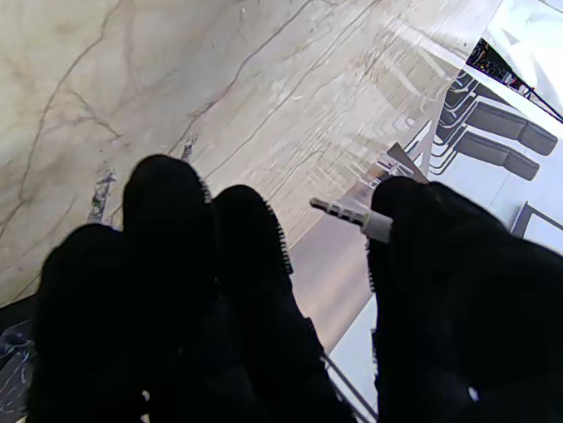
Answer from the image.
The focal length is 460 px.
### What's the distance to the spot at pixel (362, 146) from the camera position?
0.599 m

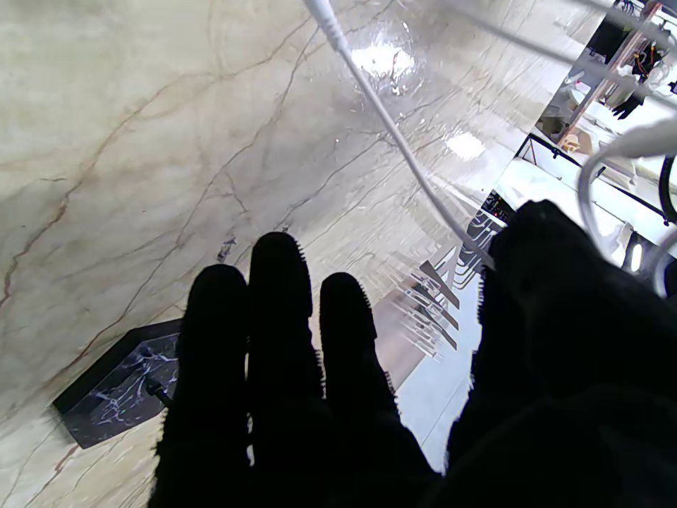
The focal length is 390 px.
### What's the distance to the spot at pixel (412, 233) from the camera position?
0.597 m

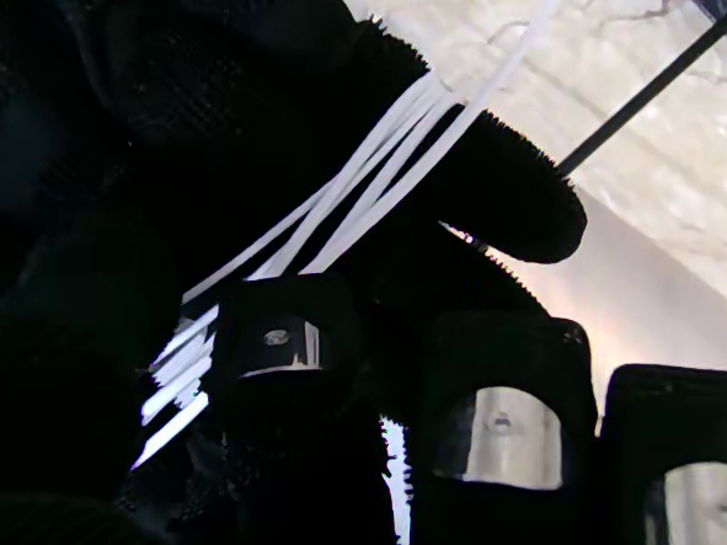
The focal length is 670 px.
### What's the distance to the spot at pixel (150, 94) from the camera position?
0.109 m

